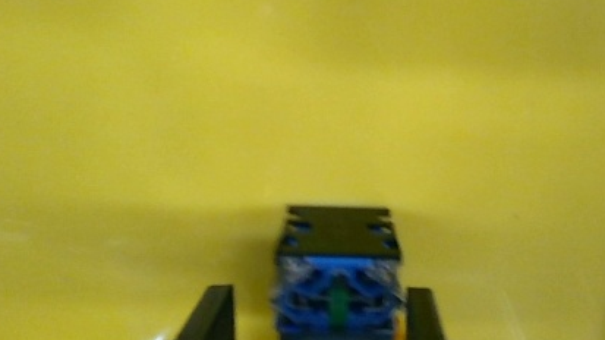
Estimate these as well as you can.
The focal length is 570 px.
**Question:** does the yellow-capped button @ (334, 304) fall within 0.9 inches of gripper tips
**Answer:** Yes.

